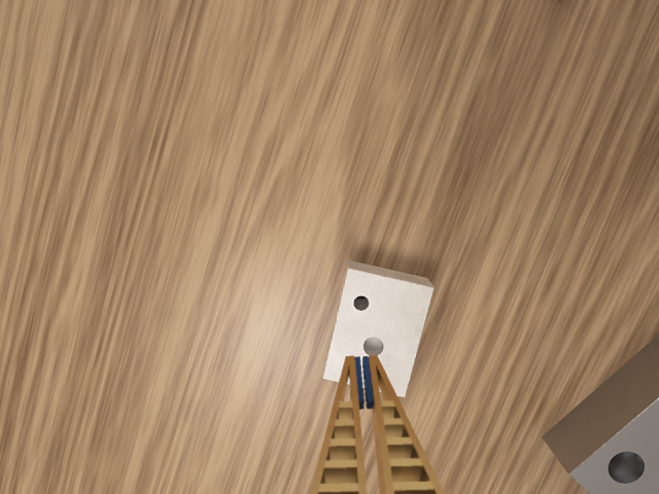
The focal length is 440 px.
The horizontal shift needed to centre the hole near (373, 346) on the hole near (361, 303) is 31 millimetres.
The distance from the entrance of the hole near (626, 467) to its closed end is 21 millimetres.
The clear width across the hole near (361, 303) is 10 millimetres.
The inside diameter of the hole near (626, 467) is 22 millimetres.
